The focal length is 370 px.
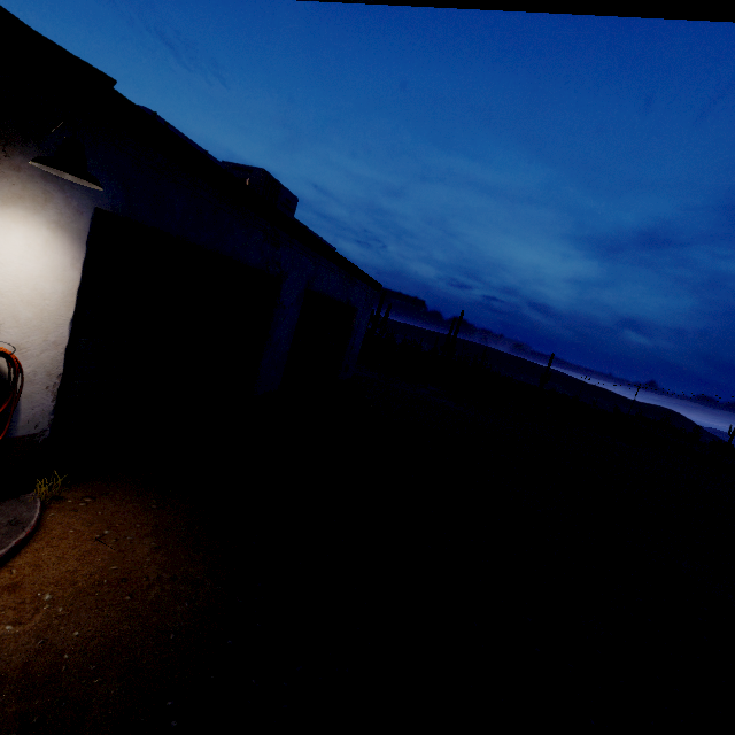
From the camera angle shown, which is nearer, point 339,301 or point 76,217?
point 76,217

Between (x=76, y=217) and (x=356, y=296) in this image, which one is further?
(x=356, y=296)

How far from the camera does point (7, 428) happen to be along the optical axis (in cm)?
335

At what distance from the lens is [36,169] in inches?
122

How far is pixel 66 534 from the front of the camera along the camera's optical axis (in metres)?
3.67

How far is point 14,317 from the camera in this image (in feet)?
10.8

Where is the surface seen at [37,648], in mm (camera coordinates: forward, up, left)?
(2631, -2010, 2364)

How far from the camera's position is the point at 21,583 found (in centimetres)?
303

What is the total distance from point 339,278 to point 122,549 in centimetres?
729

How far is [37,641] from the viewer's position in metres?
2.67

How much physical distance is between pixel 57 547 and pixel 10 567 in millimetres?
363

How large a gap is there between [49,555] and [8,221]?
2.95 meters

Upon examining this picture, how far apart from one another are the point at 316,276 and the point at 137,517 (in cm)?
572

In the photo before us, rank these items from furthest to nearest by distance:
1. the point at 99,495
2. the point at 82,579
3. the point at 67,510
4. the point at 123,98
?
1. the point at 99,495
2. the point at 67,510
3. the point at 123,98
4. the point at 82,579

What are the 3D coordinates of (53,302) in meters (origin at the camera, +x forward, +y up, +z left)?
(3.53, 0.62, 3.02)

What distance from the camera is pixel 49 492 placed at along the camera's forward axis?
3.99 metres

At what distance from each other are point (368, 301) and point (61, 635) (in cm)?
1052

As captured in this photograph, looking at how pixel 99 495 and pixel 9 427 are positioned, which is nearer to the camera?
pixel 9 427

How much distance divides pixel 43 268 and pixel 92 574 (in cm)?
282

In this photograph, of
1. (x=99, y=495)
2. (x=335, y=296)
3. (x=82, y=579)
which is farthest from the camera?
(x=335, y=296)

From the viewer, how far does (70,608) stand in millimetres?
2965

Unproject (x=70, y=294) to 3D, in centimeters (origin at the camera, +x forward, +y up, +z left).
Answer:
(365, 73, 295)

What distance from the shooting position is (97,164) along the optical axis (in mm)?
3510
